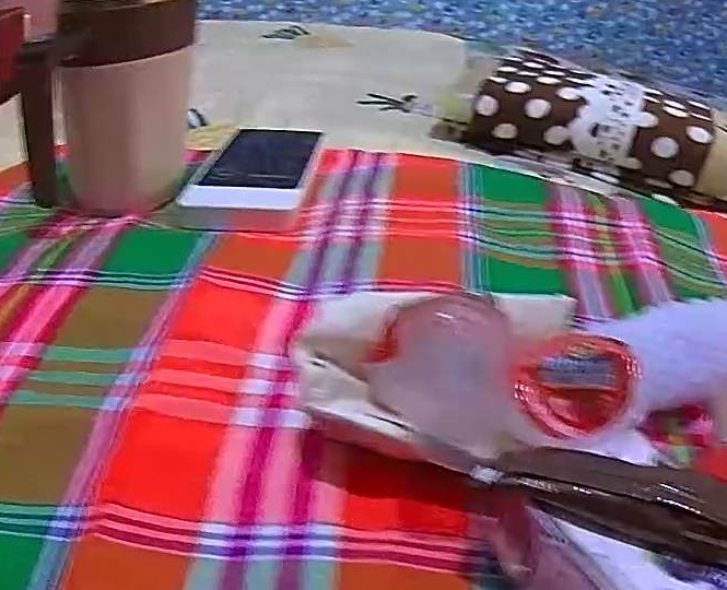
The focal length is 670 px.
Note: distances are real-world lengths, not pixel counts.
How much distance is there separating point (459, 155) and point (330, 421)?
23.77 inches

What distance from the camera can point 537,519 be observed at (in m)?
0.158

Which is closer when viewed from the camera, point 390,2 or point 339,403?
point 339,403

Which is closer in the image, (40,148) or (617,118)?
(40,148)

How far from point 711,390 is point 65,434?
0.235 m

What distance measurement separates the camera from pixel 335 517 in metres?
0.196

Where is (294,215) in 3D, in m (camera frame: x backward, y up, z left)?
(-0.365, 0.044, 0.038)

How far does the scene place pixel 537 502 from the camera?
0.161 metres

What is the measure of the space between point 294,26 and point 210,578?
129.8 centimetres

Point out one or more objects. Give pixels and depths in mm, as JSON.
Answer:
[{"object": "phone", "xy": [249, 169], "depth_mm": 410}, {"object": "brown lidded mug", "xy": [118, 87], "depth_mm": 341}, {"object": "brown wrapper", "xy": [655, 497], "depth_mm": 150}, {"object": "dotted pillow", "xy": [600, 126], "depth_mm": 730}, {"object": "crumpled cup", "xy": [446, 361], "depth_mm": 198}]

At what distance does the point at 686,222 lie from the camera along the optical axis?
1.338 ft

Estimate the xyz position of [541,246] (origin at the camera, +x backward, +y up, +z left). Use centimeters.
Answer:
(-36.2, 2.8, -9.5)

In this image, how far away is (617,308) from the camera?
12.49 inches

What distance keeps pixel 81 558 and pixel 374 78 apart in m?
0.969

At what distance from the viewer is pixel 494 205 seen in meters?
0.391

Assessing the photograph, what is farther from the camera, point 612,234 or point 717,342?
point 612,234

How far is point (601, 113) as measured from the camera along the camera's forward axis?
73.3 centimetres

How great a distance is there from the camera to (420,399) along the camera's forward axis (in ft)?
0.642
